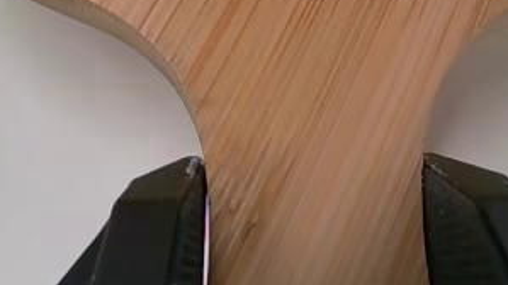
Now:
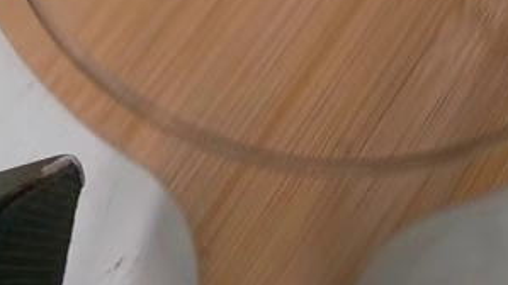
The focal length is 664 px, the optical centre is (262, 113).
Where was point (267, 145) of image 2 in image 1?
out of view
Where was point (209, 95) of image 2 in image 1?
out of view
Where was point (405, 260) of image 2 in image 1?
out of view
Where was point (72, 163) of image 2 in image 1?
on the gripper
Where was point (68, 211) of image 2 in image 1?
on the gripper
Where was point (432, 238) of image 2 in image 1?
out of view
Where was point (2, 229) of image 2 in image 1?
on the gripper
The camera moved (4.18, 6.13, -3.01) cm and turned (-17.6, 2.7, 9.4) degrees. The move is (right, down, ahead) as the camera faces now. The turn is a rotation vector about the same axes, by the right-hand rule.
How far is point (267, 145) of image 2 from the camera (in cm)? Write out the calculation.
Same point in image 1: out of view, so can't triangulate
Depth ≈ 14.8 cm
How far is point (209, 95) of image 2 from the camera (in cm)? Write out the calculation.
Same point in image 1: out of view, so can't triangulate
Depth ≈ 15.0 cm
